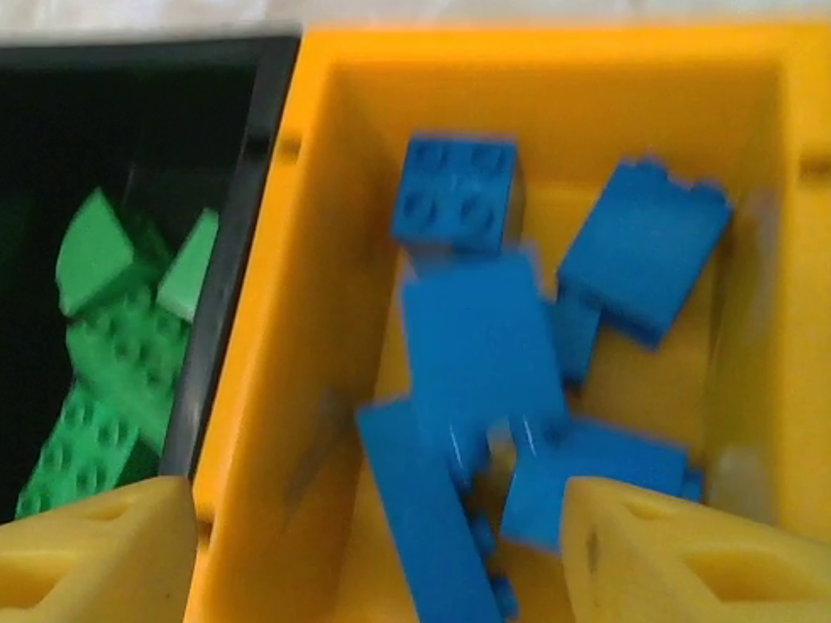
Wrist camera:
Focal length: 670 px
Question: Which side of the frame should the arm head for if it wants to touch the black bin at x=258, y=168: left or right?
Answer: Left

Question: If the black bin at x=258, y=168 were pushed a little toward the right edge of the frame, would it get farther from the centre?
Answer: No

